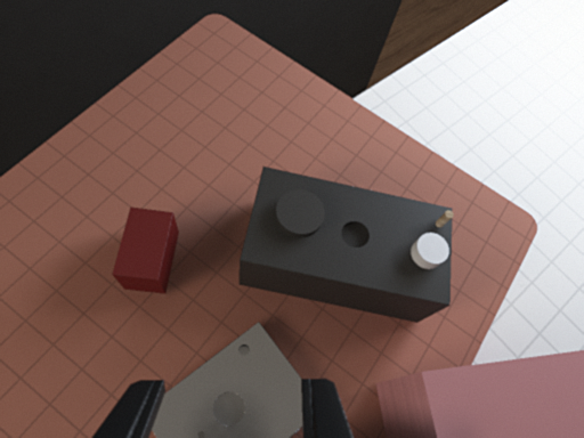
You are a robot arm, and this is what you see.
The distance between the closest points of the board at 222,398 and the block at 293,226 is 2.8 centimetres.
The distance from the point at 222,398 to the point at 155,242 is 12.3 centimetres.
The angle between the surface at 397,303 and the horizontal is 90 degrees.
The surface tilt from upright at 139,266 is 90 degrees.
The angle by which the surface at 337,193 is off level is 0 degrees.
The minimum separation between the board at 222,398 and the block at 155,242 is 6.3 centimetres.
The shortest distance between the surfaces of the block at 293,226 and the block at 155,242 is 5.6 centimetres.
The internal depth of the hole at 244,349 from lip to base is 0.8 centimetres.
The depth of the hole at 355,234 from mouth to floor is 0.6 centimetres.
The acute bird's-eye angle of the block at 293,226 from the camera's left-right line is 10 degrees.
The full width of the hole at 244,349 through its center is 0.8 centimetres.
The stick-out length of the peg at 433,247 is 1.2 centimetres.
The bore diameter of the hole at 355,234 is 2.1 centimetres.
